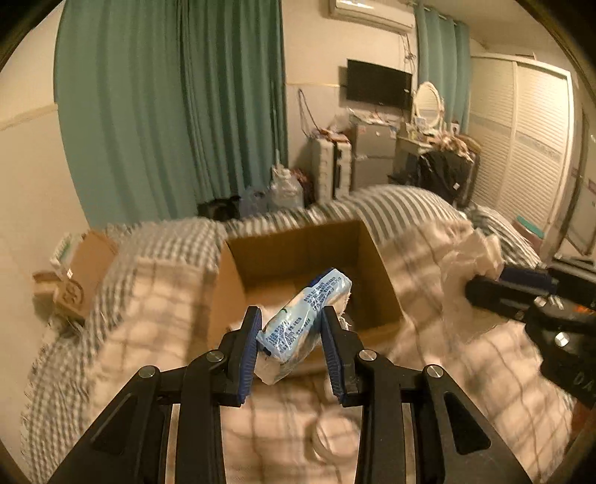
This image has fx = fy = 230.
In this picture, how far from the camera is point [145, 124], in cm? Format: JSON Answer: {"answer_cm": 101.4}
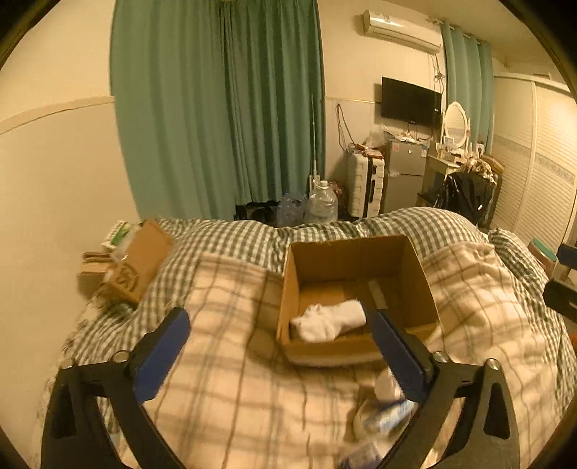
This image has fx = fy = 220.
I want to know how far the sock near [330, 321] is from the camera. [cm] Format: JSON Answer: {"answer_cm": 33.1}
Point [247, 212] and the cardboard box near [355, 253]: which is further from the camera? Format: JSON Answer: {"answer": "point [247, 212]"}
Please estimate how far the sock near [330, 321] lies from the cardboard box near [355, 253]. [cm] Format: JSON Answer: {"answer_cm": 13.7}
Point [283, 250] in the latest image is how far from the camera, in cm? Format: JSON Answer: {"answer_cm": 51.4}
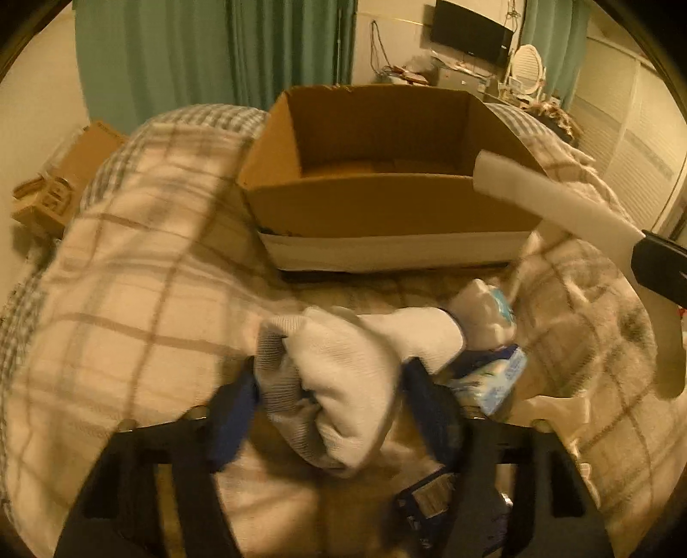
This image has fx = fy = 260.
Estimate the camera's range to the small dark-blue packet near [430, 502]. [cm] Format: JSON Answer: {"answer_cm": 8.1}
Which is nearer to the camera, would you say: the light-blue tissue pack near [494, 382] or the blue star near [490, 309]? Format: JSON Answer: {"answer": "light-blue tissue pack"}
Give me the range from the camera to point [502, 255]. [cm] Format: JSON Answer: {"answer_cm": 19.1}
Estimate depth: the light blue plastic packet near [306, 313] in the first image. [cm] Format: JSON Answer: {"answer_cm": 11.8}
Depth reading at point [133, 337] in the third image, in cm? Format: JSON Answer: {"answer_cm": 10.9}
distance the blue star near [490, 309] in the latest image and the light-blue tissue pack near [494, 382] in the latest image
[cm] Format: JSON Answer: {"answer_cm": 5.1}
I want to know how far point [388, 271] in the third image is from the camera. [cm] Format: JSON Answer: {"answer_cm": 20.5}
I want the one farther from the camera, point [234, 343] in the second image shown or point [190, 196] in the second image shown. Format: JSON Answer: {"answer": "point [190, 196] in the second image shown"}
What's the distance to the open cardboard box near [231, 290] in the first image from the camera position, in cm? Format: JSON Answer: {"answer_cm": 33.5}
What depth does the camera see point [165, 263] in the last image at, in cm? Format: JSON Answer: {"answer_cm": 14.8}
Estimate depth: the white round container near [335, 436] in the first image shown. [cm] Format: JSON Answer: {"answer_cm": 22.0}
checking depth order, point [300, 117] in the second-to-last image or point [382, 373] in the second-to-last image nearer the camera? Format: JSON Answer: {"answer": "point [382, 373] in the second-to-last image"}
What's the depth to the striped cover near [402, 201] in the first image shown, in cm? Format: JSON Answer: {"answer_cm": 41.3}
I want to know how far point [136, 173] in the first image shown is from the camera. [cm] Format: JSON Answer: {"answer_cm": 98.3}
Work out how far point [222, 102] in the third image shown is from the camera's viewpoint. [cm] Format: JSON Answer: {"answer_cm": 139.0}
